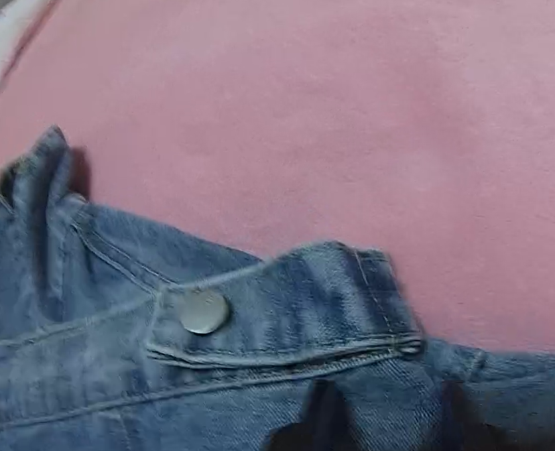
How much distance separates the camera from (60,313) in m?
0.33

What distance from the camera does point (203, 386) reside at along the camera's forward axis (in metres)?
0.24

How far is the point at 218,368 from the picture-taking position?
0.24 meters

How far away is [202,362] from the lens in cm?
24.2

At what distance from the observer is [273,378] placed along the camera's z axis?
0.22 metres

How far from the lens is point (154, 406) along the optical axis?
24.8cm

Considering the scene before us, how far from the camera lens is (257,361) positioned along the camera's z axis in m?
0.23

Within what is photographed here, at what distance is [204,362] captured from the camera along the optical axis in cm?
24.1

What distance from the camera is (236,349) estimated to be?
0.24 metres
